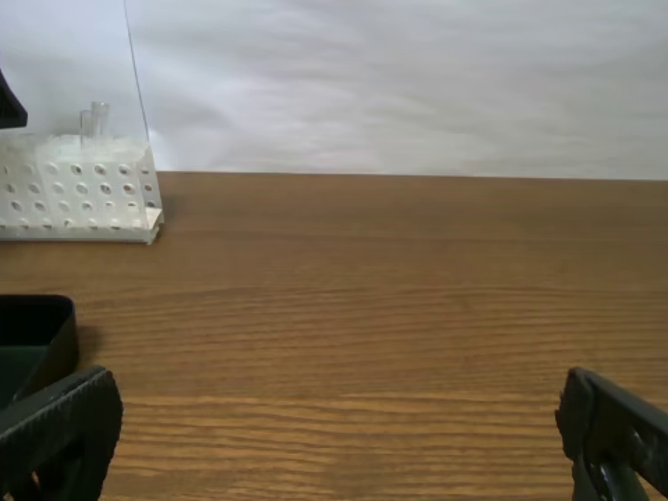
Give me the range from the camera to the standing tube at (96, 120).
431 millimeters
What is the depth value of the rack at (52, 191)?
433 millimeters
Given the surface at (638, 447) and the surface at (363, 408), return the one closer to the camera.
the surface at (638, 447)
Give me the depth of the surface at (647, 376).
335 millimeters
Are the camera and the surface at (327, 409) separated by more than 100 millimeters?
yep
